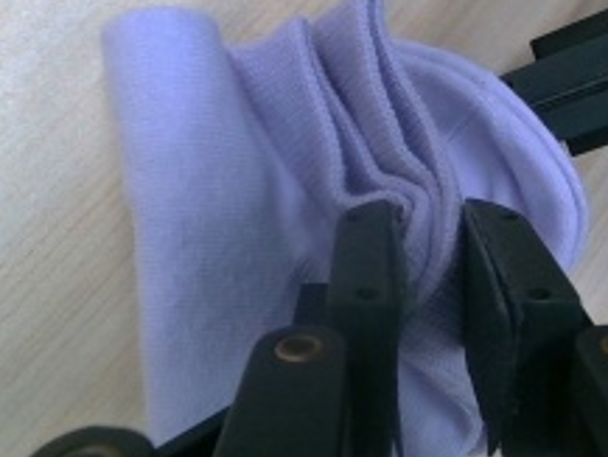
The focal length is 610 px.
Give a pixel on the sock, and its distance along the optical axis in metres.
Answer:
(233, 158), 0.103 metres

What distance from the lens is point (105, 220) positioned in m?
0.125

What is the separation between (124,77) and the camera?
0.119 m

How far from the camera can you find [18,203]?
119mm

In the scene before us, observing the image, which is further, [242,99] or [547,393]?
[242,99]

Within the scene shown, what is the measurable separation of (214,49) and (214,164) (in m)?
0.021

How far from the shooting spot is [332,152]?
0.096 metres

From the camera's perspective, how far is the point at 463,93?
109mm

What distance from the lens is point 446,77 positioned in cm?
10.8

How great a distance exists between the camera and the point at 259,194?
0.336 ft

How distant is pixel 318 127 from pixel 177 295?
36 mm

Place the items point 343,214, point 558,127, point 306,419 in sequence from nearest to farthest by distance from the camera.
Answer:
1. point 306,419
2. point 343,214
3. point 558,127

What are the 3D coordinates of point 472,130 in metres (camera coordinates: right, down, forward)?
(0.032, -0.019, 0.114)

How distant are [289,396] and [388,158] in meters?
0.047

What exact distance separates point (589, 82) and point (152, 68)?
89 mm

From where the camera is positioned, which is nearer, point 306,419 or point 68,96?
point 306,419

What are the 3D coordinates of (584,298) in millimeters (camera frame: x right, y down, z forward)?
(81, 20, 168)

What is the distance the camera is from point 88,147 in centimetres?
12.3
